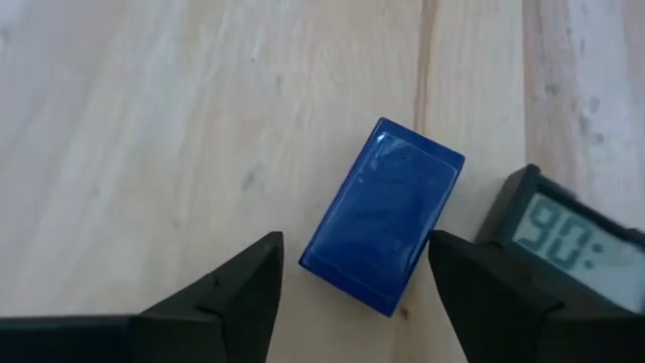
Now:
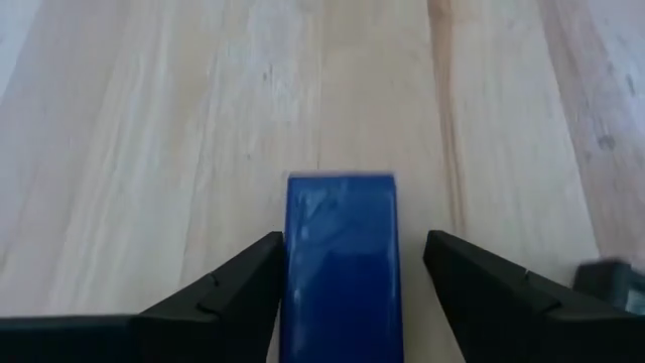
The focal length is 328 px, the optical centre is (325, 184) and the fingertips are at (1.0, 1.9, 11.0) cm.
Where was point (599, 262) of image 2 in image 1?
[519, 169]
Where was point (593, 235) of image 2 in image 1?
[524, 155]
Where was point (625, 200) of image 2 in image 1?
[555, 133]
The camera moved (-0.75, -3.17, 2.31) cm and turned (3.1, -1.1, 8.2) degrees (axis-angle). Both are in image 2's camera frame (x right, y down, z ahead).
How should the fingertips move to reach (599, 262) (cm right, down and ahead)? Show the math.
Same point in image 1: (519, 169)
Lens distortion: small
Without the rotation = (519, 169) rotated by (-3.1, 1.1, -8.2) degrees = (524, 158)
Disparity in y = 158 - 262 = -104 px
Pixels from centre = 158 - 184 = -26 px
Depth = (focal length * move down - pixels from centre * move ahead) / disparity = (328 * (-3.17) - (-26) * 2.31) / (-104) = (-1039.76 - (-60.06)) / (-104) = -979.7 / (-104) = 9.4 cm
Right of the camera = (x - centre x) * depth / focal length = (599 - 325) * 9.4 / 328 = 7.9 cm
Down from the camera = (y - centre y) * depth / focal length = (262 - 184) * 9.4 / 328 = 2.2 cm
Offset = (right, down, depth) - fingertips = (7.9, 2.2, 9.4) - (1.0, 1.9, 11.0) = (6.9, 0.3, -1.6) cm
Between the fingers? no
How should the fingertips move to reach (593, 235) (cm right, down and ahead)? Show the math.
Same point in image 1: (524, 155)
Lens distortion: small
Without the rotation = (524, 155) rotated by (-3.1, 1.1, -8.2) degrees = (527, 144)
Disparity in y = 144 - 235 = -91 px
Pixels from centre = 144 - 184 = -40 px
Depth = (focal length * move down - pixels from centre * move ahead) / disparity = (328 * (-3.17) - (-40) * 2.31) / (-91) = (-1039.76 - (-92.4)) / (-91) = -947.36 / (-91) = 10.4 cm
Right of the camera = (x - centre x) * depth / focal length = (593 - 325) * 10.4 / 328 = 8.5 cm
Down from the camera = (y - centre y) * depth / focal length = (235 - 184) * 10.4 / 328 = 1.6 cm
Offset = (right, down, depth) - fingertips = (8.5, 1.6, 10.4) - (1.0, 1.9, 11.0) = (7.5, -0.3, -0.6) cm
Between the fingers? no
